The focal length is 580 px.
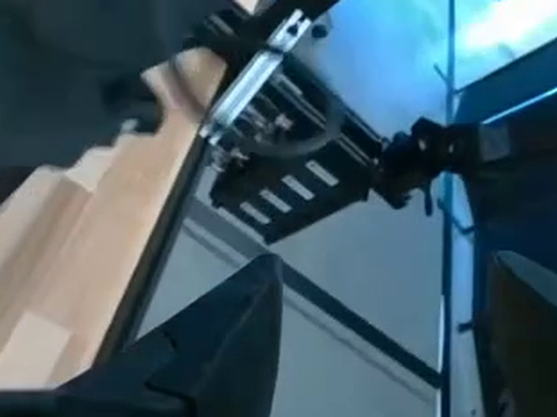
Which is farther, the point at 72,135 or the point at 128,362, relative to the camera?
the point at 72,135

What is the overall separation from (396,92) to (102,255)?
8.237ft

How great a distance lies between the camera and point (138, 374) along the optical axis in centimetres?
6.5

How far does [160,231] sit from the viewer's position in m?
0.48

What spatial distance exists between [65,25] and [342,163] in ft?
1.69

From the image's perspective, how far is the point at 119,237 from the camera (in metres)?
0.45

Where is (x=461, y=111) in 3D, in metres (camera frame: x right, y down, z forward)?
(0.980, -0.517, 3.007)

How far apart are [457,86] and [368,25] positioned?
75.8 cm

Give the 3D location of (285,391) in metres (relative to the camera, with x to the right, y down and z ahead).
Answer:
(0.024, 0.486, 1.578)

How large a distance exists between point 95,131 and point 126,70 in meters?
0.04

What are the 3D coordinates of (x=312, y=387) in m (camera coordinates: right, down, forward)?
(0.100, 0.500, 1.646)

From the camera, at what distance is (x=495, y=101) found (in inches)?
112.05

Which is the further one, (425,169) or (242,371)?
(425,169)

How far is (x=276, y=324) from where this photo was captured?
0.10 meters

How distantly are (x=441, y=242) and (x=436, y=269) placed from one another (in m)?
0.17

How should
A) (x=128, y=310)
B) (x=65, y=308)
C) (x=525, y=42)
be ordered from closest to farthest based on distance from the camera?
(x=65, y=308)
(x=128, y=310)
(x=525, y=42)

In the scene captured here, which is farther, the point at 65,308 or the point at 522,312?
the point at 65,308

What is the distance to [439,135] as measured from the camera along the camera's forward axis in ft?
2.29

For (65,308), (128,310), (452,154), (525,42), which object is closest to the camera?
(65,308)

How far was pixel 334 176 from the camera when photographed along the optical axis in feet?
2.29

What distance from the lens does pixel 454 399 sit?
2.07 meters

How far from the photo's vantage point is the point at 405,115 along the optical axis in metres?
2.73

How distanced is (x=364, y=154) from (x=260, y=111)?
0.14m
